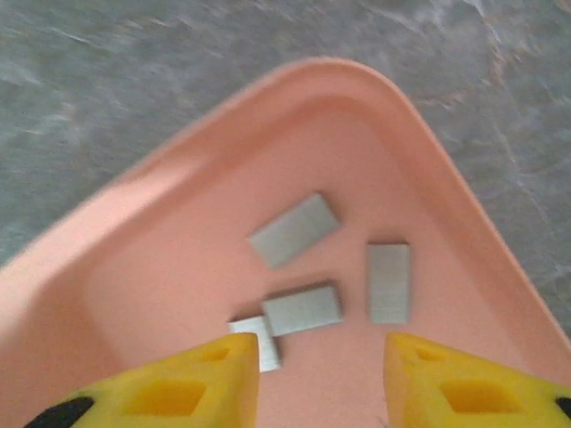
[INFO] the salmon-pink tray at (132, 262) left/right from fingers (centimetres): left 6.3
